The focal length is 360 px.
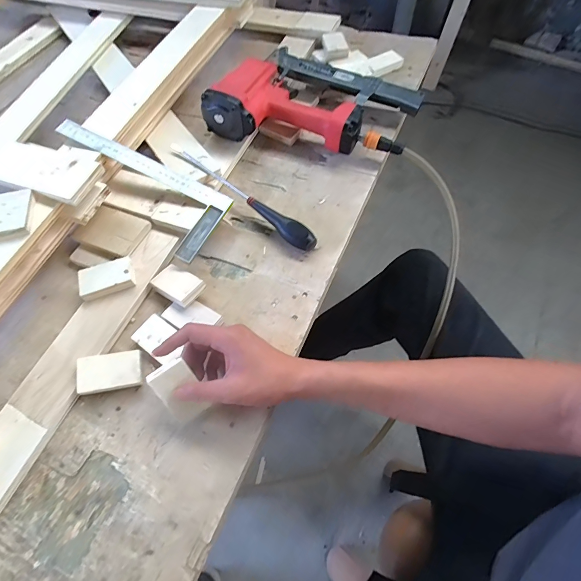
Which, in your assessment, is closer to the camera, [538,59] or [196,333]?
[196,333]

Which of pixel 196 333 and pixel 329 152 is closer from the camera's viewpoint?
pixel 196 333

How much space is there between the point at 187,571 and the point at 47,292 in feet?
1.356

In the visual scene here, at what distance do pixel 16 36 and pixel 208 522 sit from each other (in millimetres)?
1199

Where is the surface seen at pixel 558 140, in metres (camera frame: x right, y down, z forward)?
(1.094, -0.612, 1.477)

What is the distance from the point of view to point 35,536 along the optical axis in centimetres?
38.6

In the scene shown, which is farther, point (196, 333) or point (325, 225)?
point (325, 225)

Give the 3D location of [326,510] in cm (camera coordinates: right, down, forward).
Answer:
(9.5, 58.1, 95.6)

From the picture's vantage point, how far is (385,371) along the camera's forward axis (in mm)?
386

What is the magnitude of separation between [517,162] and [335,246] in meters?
1.498

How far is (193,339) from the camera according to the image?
0.400 meters

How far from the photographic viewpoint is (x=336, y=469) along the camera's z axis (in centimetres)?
96.6

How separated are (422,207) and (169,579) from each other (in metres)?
1.308

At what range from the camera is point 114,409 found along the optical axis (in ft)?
1.450

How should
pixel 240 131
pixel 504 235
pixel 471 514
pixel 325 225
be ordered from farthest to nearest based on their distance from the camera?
pixel 504 235 → pixel 240 131 → pixel 325 225 → pixel 471 514

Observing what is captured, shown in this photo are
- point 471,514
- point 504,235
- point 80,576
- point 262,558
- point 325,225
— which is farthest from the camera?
point 504,235

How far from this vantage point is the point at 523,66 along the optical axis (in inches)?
65.17

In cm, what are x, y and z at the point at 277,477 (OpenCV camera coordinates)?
(-3.5, 50.7, 98.0)

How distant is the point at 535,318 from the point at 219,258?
1266 millimetres

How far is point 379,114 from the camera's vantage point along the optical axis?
665mm

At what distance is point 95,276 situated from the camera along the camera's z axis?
49.9cm

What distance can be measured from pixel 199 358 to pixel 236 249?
0.183m

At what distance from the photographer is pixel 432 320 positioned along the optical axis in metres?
0.603
